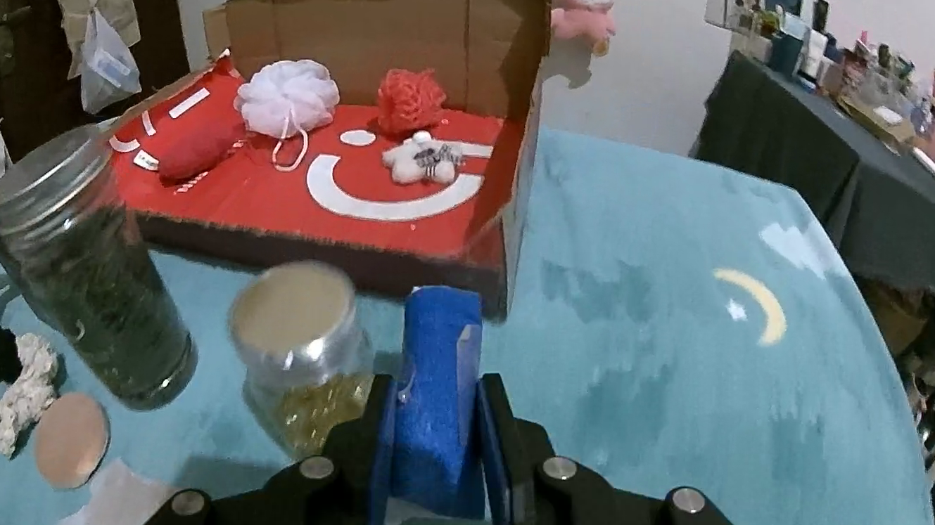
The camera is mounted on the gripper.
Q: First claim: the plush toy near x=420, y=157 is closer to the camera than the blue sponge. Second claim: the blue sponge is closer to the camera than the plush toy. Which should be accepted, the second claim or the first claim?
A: the second claim
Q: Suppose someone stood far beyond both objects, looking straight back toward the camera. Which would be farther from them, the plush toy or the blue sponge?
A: the blue sponge
